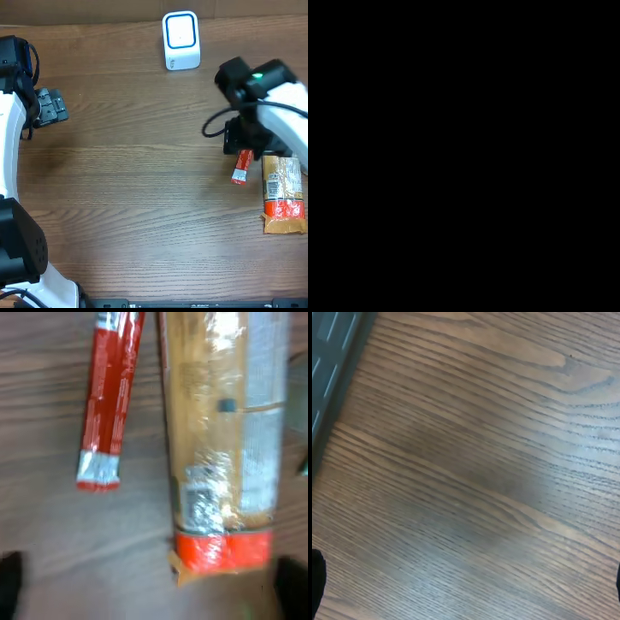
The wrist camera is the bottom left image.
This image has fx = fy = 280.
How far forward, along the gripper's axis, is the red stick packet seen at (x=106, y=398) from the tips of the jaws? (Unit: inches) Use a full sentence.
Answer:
The along-axis distance from the fingertips to the red stick packet seen at (x=106, y=398) works out to 4.6 inches.
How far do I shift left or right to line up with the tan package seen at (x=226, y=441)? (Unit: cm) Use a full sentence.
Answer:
The side-to-side move that centers the gripper on the tan package seen at (x=226, y=441) is 5.1 centimeters right.
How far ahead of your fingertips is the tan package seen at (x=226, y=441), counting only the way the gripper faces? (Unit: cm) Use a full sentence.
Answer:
The along-axis distance from the fingertips to the tan package seen at (x=226, y=441) works out to 10.7 centimeters.
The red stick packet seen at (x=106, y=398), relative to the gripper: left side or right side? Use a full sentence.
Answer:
The side of the gripper that the red stick packet seen at (x=106, y=398) is on is the left.
